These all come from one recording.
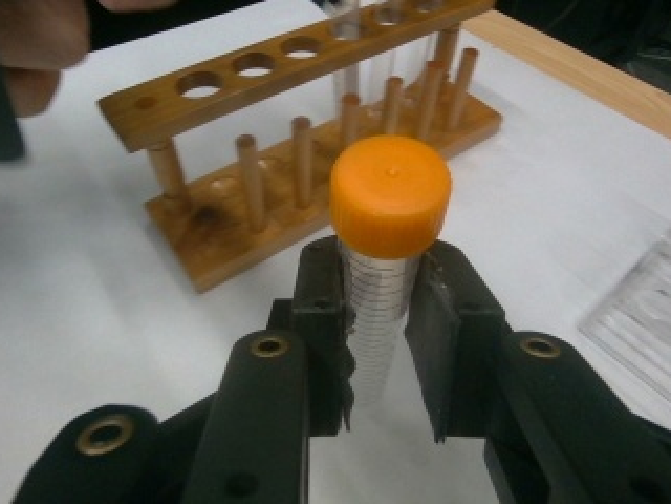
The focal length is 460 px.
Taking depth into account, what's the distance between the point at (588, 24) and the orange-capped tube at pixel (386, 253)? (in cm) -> 162.9cm
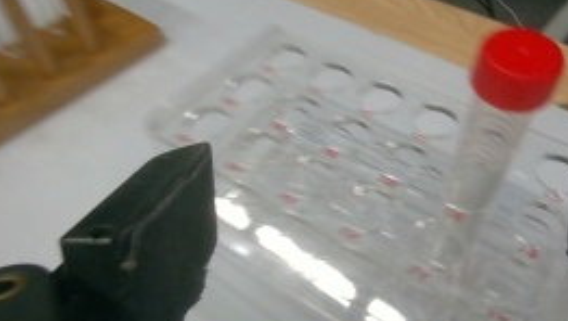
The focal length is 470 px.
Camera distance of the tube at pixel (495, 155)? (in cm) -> 12.6cm
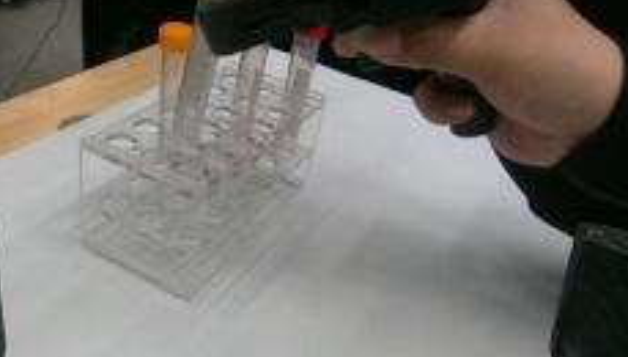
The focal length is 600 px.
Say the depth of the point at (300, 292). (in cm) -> 35.0cm
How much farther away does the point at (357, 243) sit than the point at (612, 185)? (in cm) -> 9.6cm
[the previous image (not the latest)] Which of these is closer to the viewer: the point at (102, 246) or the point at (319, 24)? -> the point at (102, 246)
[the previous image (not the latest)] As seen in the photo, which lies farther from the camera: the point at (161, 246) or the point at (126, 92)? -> the point at (126, 92)
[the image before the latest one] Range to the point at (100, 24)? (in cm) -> 34.0cm
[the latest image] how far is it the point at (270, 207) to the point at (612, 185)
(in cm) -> 20.5cm
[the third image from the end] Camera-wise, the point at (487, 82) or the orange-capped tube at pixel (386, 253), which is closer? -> the orange-capped tube at pixel (386, 253)
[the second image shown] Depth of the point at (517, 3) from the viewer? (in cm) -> 145.0cm
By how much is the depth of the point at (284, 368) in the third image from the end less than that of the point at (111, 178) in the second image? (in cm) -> 20.2cm
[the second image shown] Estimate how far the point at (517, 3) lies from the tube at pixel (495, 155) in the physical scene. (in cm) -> 158.9cm
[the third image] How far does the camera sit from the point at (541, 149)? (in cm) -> 30.1cm
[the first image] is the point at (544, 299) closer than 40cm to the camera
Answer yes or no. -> yes
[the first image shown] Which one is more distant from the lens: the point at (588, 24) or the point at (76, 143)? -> the point at (588, 24)
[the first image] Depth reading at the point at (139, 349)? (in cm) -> 22.3cm
